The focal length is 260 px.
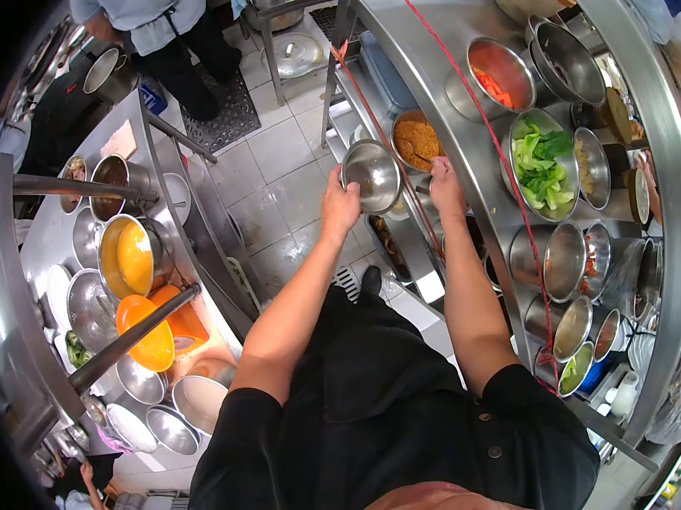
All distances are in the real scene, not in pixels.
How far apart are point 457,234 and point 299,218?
3.724ft

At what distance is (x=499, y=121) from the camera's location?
0.301m

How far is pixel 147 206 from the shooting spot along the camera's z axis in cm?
51.0

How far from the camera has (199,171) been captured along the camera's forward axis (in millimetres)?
1085

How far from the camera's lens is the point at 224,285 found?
83.8 centimetres

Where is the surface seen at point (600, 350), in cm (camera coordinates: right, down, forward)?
(59.3, 22.7, 34.4)

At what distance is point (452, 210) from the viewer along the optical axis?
445 mm

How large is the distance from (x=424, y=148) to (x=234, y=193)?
1172 mm

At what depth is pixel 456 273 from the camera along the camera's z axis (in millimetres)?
420

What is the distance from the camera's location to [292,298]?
399 millimetres

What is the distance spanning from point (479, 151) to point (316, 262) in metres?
0.310

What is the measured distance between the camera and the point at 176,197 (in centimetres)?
82.6

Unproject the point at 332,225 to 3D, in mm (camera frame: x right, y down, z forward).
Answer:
(-14, -50, 443)

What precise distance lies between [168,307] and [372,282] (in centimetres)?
123.6

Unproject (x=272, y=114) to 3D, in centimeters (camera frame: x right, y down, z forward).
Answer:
(-43.1, -83.7, 137.6)

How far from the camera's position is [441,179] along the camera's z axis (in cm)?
45.3
